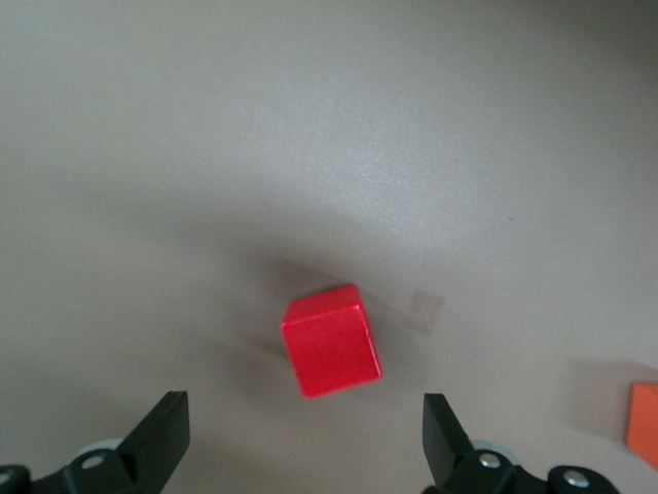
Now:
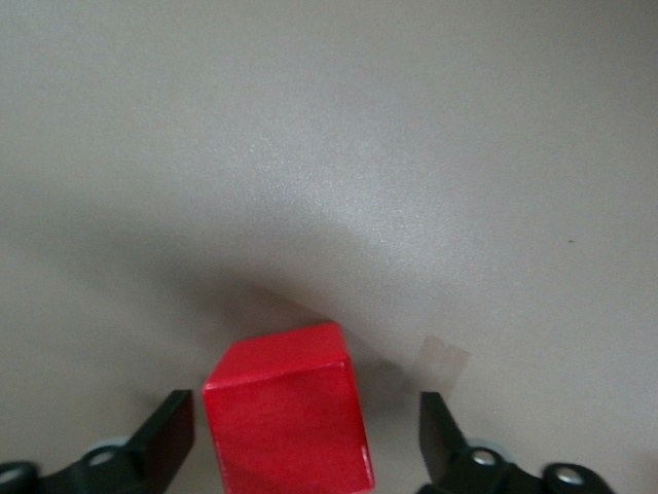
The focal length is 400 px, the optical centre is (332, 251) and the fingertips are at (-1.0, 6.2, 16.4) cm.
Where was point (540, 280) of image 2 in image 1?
[491, 247]
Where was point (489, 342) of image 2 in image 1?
[459, 290]
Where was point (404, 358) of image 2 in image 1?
[401, 305]
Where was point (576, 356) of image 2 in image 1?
[519, 297]
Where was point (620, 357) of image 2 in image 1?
[550, 296]
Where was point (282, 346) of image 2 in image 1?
[321, 298]
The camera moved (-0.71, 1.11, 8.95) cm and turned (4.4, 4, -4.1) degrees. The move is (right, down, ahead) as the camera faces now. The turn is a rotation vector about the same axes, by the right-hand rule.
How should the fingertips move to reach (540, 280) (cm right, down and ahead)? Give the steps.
In image 1: (491, 247)
Lens distortion: small
Corrected for the turn = (491, 247) rotated by (-4.4, -4, 4.1) degrees = (459, 288)
Shift in x = 459 - 540 = -81 px
Pixels from centre = 459 - 332 = 127 px
Depth = (focal length * move right - pixels from centre * move ahead) / shift = (400 * (-0.71) - 127 * 8.95) / (-81) = (-284 - 1136.65) / (-81) = -1420.65 / (-81) = 17.5 cm
Right of the camera = (x - centre x) * depth / focal length = (540 - 332) * 17.5 / 400 = 9.1 cm
Down from the camera = (y - centre y) * depth / focal length = (280 - 251) * 17.5 / 400 = 1.3 cm
From the fingertips = (right, down, depth) - fingertips = (9.1, 1.3, 17.5) - (-1.0, 6.2, 16.4) = (10.1, -4.9, 1.1) cm
Would closing now pinch that exact spot? no
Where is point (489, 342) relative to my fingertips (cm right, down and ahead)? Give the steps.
In image 1: (459, 290)
Lens distortion: small
Corrected for the turn = (459, 290) rotated by (-4.4, -4, 4.1) degrees = (426, 328)
Shift in x = 426 - 489 = -63 px
Pixels from centre = 426 - 332 = 94 px
Depth = (focal length * move right - pixels from centre * move ahead) / shift = (400 * (-0.71) - 94 * 8.95) / (-63) = (-284 - 841.3) / (-63) = -1125.3 / (-63) = 17.9 cm
Right of the camera = (x - centre x) * depth / focal length = (489 - 332) * 17.9 / 400 = 7.0 cm
Down from the camera = (y - centre y) * depth / focal length = (342 - 251) * 17.9 / 400 = 4.1 cm
From the fingertips = (right, down, depth) - fingertips = (7.0, 4.1, 17.9) - (-1.0, 6.2, 16.4) = (8.0, -2.1, 1.5) cm
Would closing now pinch that exact spot? no
